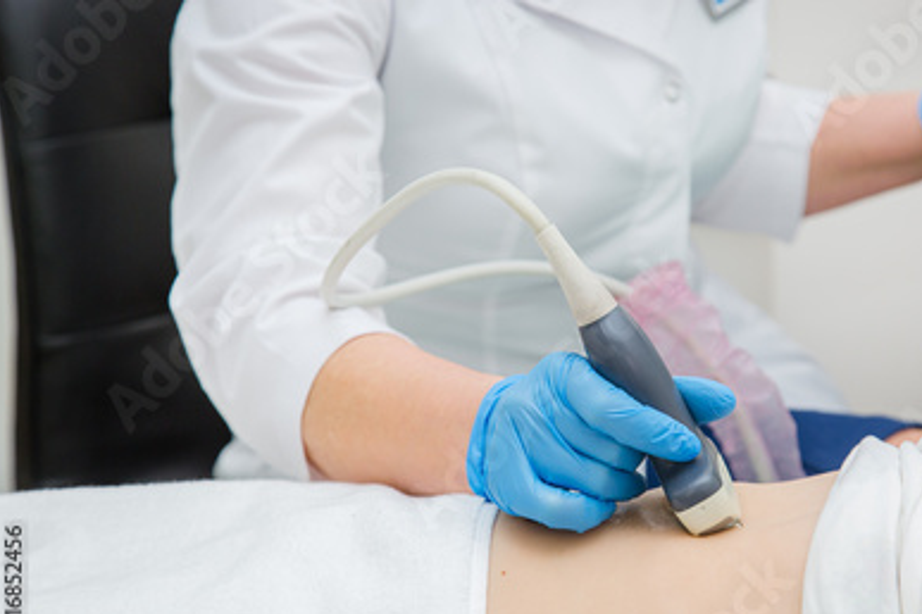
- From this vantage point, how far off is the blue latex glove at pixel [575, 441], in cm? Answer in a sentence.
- The blue latex glove at pixel [575, 441] appears at a camera distance of 80.7 cm.
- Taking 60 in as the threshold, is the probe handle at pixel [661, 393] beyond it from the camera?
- No
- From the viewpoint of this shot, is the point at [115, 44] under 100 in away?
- Yes
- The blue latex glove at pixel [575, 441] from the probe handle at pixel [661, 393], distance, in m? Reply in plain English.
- Straight-line distance, the blue latex glove at pixel [575, 441] to the probe handle at pixel [661, 393]: 0.053 m.
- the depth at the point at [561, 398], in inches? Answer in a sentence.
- The camera sees the point at [561, 398] at a depth of 31.8 in.
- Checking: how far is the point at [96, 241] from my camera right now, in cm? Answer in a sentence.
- Relative to the camera, the point at [96, 241] sits at a depth of 119.4 cm.
